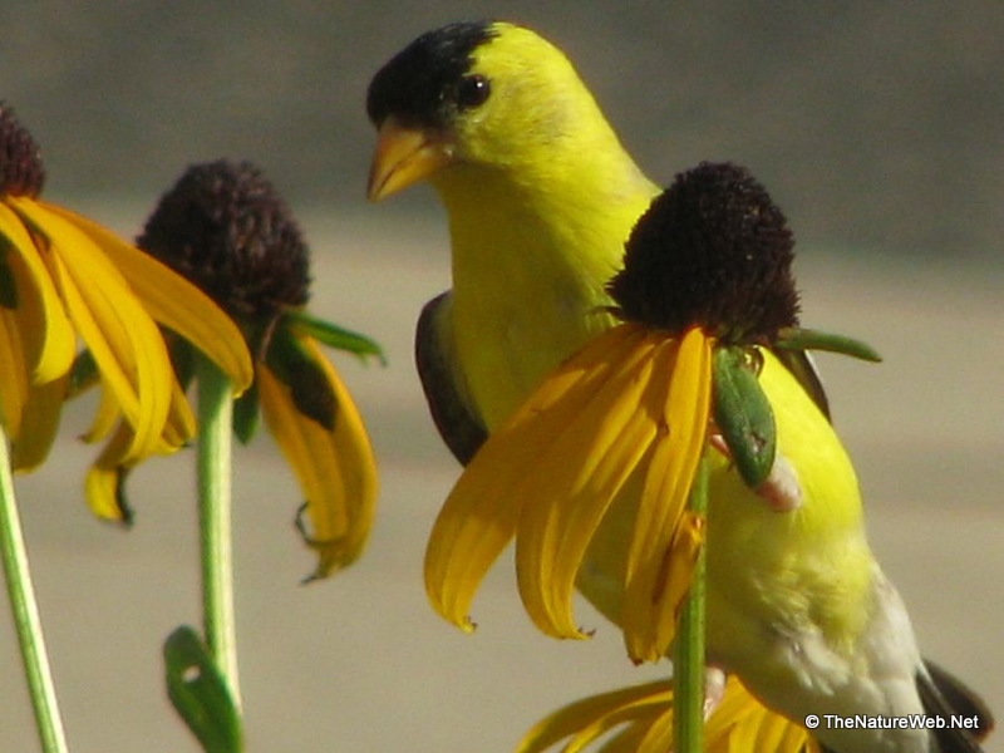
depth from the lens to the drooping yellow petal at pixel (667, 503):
33 centimeters
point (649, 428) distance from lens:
34 centimeters
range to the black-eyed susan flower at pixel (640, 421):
34 centimeters
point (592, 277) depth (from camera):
49 centimeters
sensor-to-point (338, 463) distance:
42 centimeters
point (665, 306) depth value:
36 centimeters
